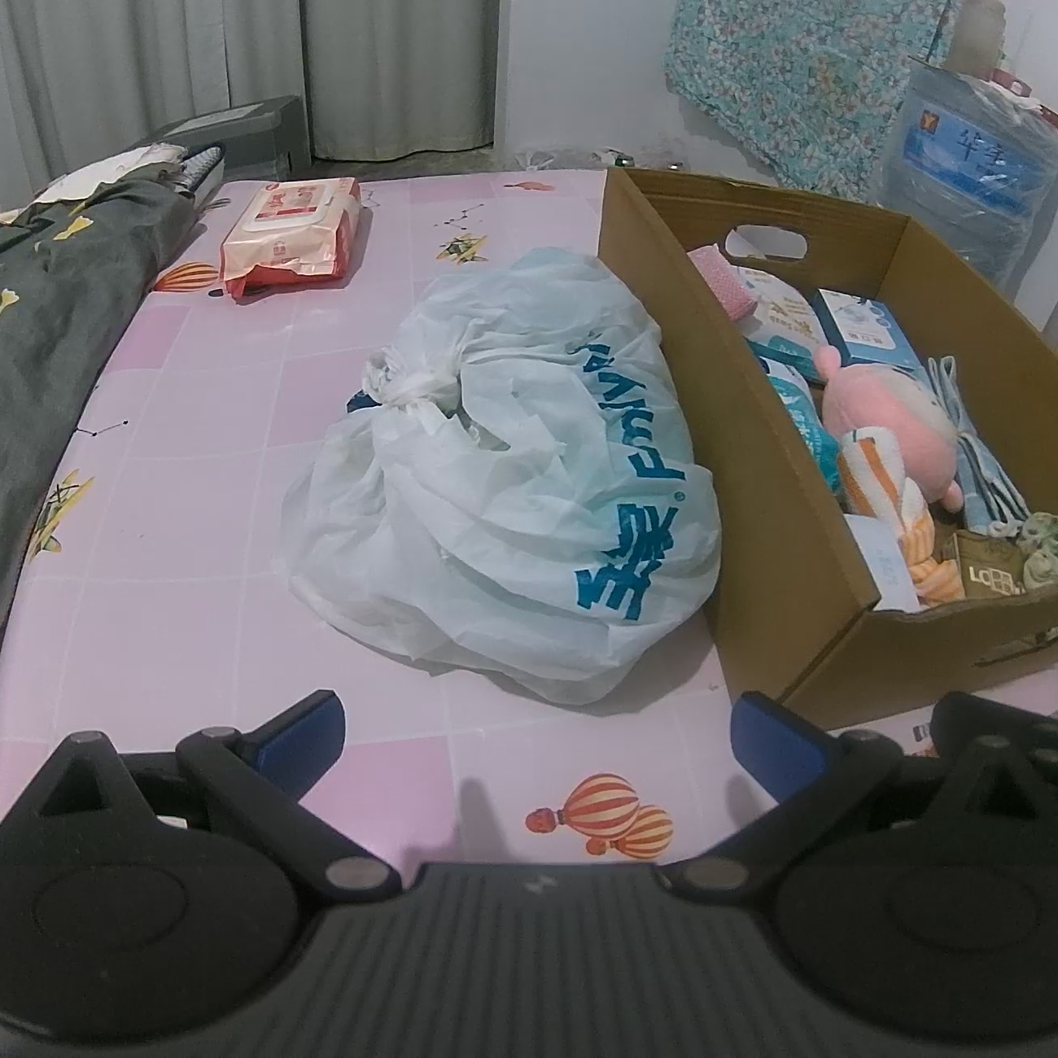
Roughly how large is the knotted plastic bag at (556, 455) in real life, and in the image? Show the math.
Actual span ≈ 20.1 cm
Opposite edges: (390, 657), (660, 331)
Apparent span = √((660 - 390)² + (657 - 331)²) = 423 px
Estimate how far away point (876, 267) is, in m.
0.448
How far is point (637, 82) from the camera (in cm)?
163.0
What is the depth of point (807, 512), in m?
0.194
